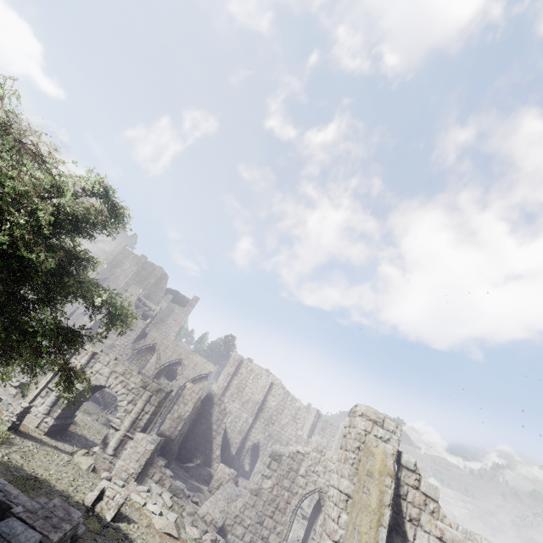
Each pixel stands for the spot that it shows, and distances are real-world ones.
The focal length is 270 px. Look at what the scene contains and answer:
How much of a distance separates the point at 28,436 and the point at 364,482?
647 inches

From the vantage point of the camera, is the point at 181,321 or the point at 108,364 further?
the point at 181,321

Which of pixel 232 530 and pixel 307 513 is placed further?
pixel 307 513

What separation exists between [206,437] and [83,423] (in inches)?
388

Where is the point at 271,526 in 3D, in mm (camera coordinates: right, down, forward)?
(22, 13506, 14383)

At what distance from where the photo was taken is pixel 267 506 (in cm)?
1477

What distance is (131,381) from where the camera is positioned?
16969 millimetres

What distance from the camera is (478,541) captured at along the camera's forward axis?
14.7m

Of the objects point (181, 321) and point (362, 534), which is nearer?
point (362, 534)

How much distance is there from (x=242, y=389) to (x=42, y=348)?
1308 inches

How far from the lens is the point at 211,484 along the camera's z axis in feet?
60.3

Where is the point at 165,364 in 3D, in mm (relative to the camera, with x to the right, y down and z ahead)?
(-13873, 12201, 35656)

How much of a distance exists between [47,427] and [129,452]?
15.6 feet

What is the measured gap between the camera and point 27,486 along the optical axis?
32.4 feet

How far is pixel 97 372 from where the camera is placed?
55.3ft

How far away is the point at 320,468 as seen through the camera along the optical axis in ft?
51.9

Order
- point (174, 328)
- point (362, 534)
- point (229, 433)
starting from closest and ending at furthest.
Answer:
point (362, 534) < point (229, 433) < point (174, 328)

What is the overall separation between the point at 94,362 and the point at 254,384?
2308 centimetres

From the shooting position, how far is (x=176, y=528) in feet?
42.9

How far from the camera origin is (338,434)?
42.3 m

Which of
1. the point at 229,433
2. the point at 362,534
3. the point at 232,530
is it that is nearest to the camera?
the point at 362,534

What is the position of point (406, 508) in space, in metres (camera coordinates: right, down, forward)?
(3.98, 6.97, 7.98)

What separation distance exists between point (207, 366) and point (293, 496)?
23648mm
